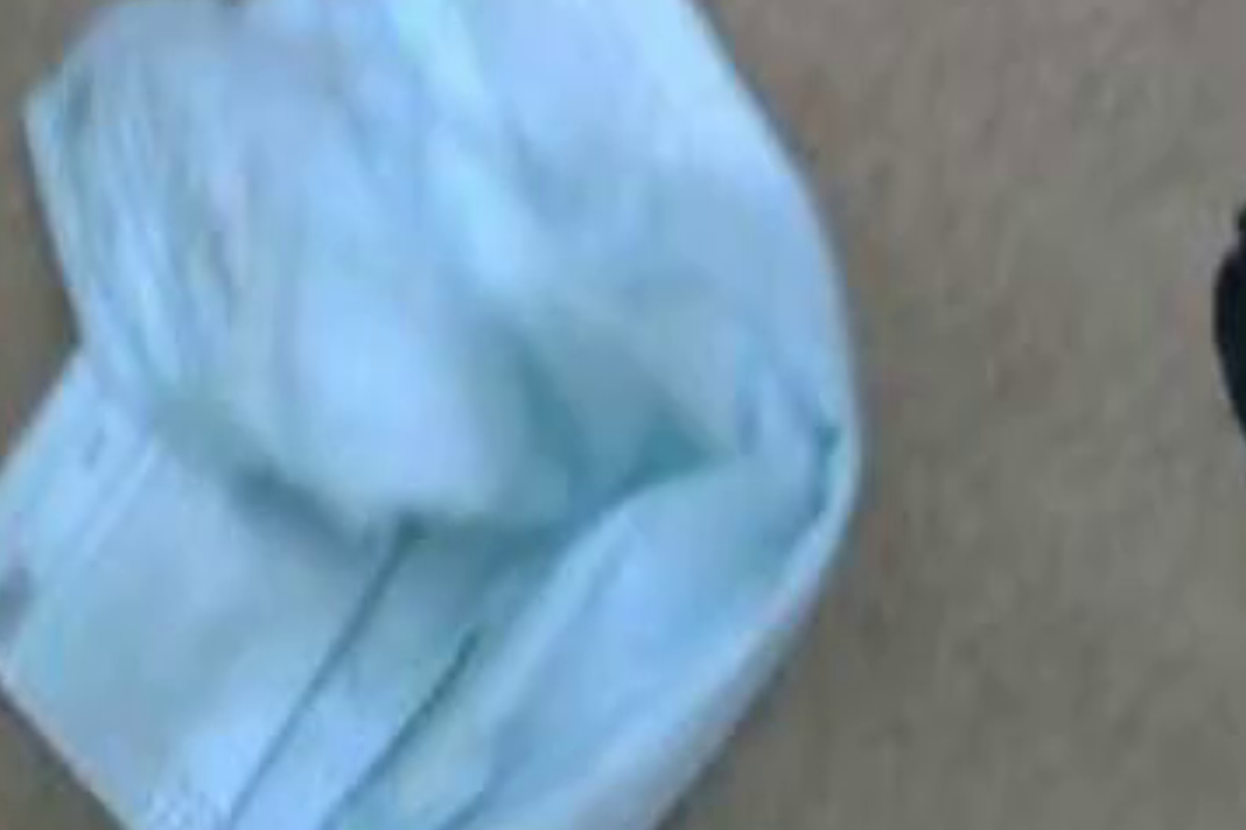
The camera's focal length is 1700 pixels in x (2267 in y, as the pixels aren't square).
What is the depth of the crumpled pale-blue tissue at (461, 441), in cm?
18.9
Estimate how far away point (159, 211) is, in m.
0.20
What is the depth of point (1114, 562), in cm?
21.2
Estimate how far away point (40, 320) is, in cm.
20.9
